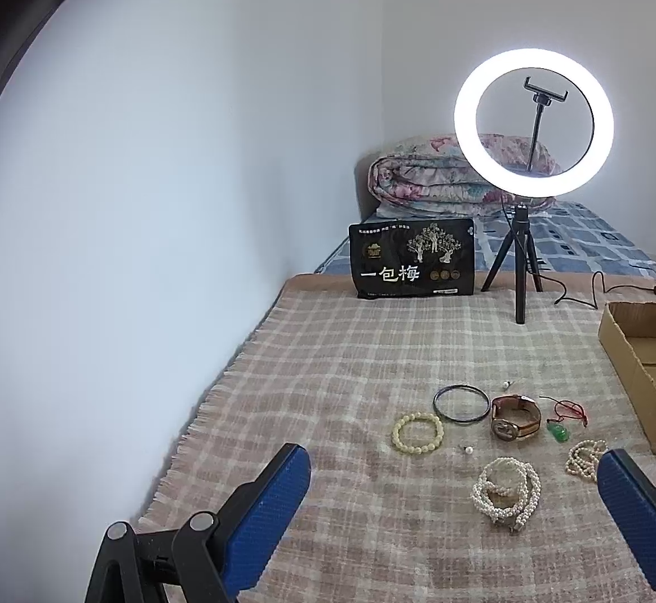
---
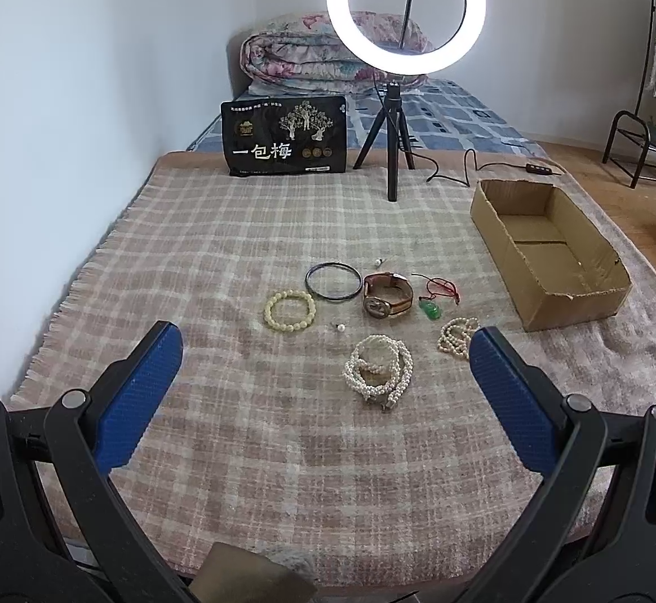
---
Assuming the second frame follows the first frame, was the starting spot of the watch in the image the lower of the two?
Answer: yes
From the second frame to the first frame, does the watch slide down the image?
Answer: yes
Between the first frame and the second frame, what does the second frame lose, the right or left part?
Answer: left
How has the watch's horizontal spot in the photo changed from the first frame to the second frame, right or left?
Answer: left
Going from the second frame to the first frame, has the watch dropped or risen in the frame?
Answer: dropped
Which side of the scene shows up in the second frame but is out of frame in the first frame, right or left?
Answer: right
